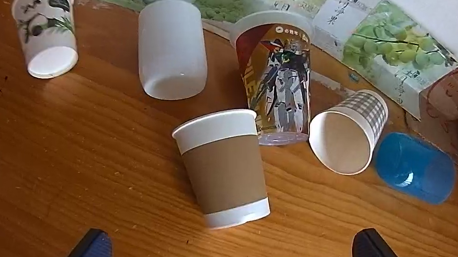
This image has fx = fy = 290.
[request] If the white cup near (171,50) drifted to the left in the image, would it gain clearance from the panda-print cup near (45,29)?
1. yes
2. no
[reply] 2
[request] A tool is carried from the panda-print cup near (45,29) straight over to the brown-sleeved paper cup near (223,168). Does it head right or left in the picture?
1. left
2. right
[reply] 2
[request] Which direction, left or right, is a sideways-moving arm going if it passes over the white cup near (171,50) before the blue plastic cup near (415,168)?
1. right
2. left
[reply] 1
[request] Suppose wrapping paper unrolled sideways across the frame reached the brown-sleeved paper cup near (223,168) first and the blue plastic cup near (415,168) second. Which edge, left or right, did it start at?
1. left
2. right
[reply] 1
